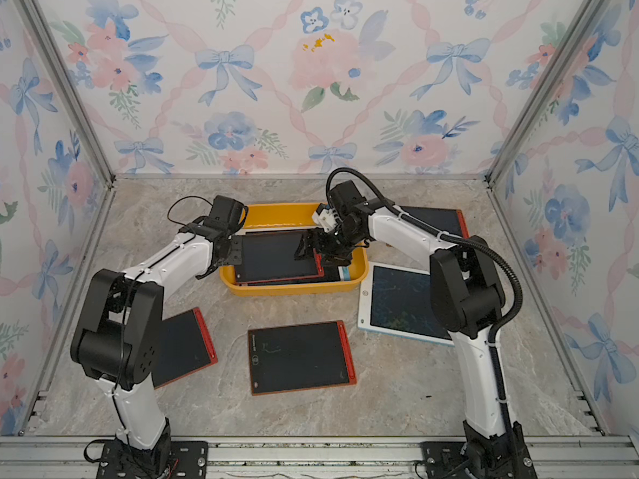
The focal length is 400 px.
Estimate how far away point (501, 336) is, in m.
0.918
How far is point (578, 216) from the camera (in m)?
0.921
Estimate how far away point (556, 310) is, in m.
1.000
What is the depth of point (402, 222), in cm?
70.5
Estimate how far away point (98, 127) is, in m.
1.124
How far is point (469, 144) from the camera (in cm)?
117.5
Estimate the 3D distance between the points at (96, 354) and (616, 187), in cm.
99.2
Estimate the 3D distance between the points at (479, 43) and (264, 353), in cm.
87.0
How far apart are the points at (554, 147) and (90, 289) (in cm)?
110.2
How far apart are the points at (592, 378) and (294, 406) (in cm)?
65.5
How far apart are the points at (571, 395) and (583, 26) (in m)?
0.788
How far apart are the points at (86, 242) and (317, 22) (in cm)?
84.0
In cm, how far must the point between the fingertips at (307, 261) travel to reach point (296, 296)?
8.8
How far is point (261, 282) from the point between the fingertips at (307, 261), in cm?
12.3
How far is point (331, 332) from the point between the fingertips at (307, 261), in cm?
17.8
